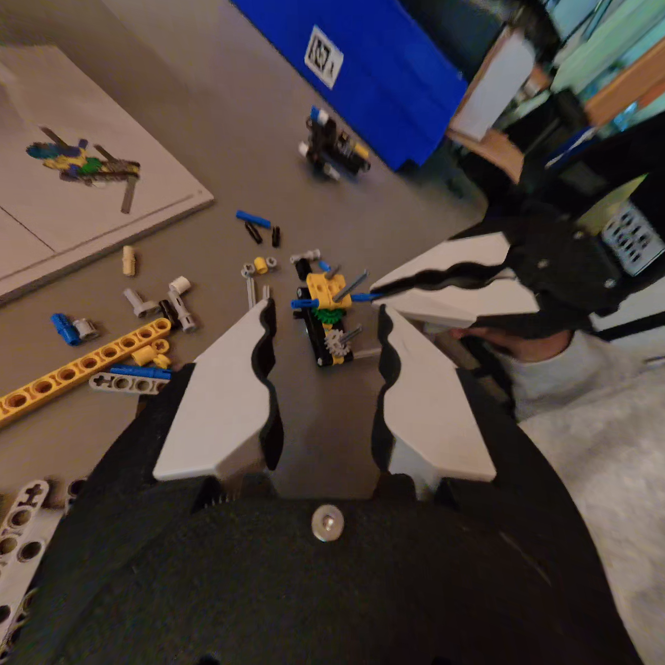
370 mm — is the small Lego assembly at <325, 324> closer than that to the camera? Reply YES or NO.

YES

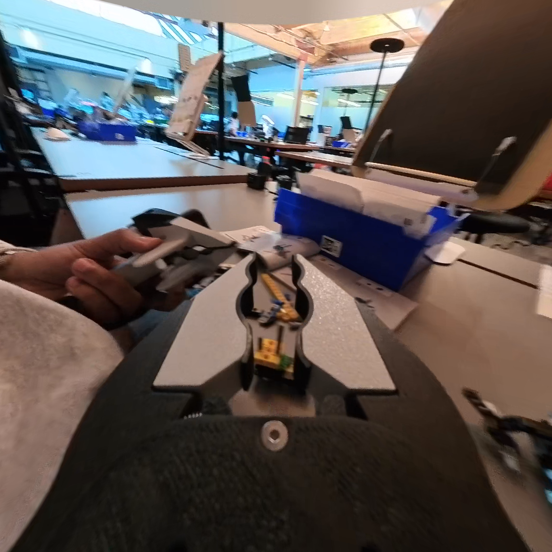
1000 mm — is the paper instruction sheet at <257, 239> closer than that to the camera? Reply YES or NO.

YES

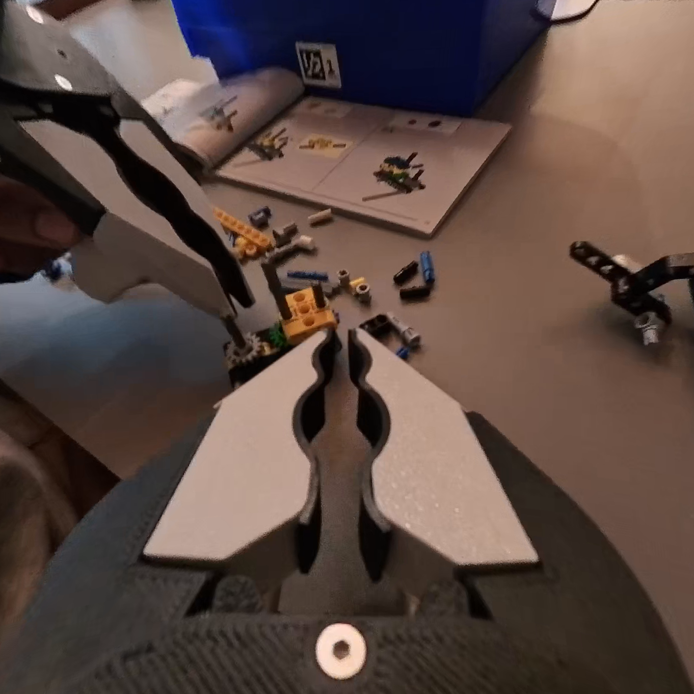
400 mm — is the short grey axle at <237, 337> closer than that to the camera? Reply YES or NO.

YES

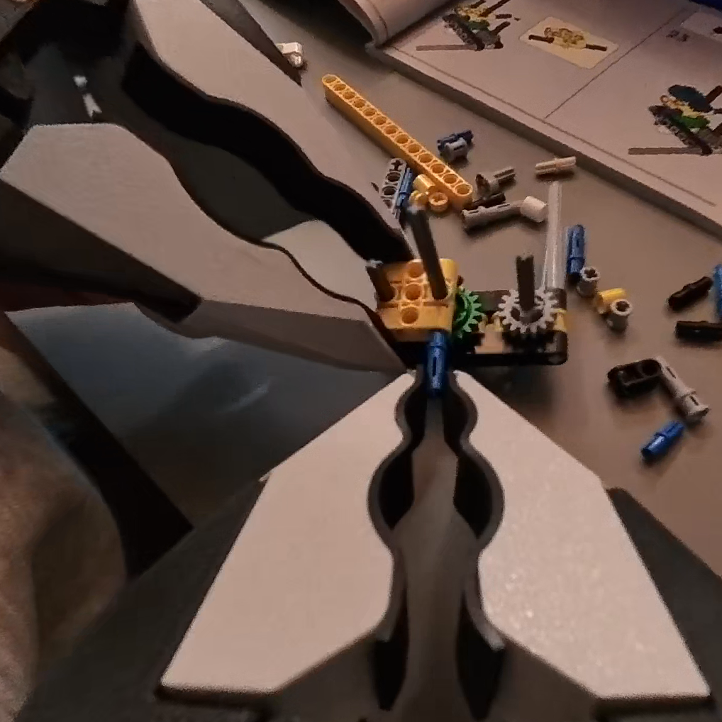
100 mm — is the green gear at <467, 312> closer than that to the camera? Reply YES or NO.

NO

